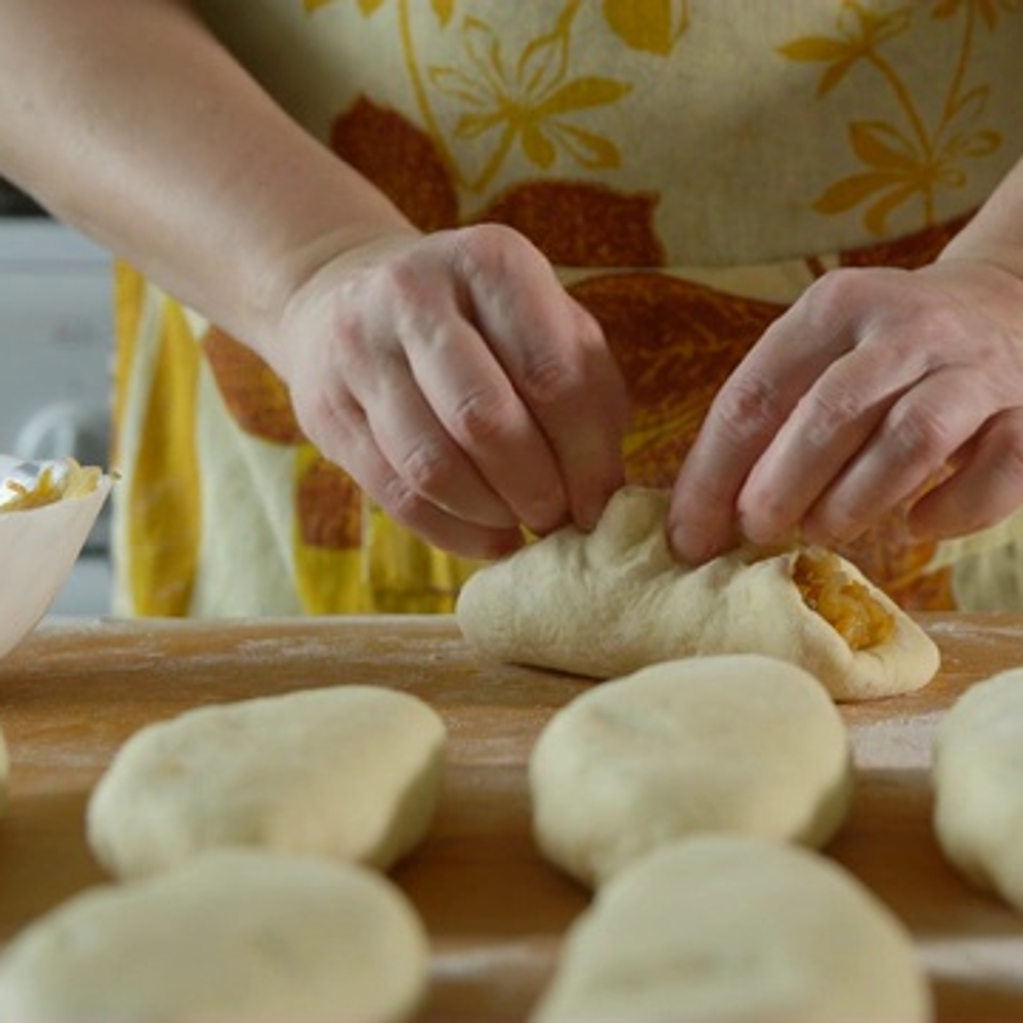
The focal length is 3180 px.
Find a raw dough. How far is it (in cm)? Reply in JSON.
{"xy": [691, 606], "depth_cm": 87.7}
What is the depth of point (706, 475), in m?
0.856
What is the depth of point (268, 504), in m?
1.055
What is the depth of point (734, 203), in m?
1.000
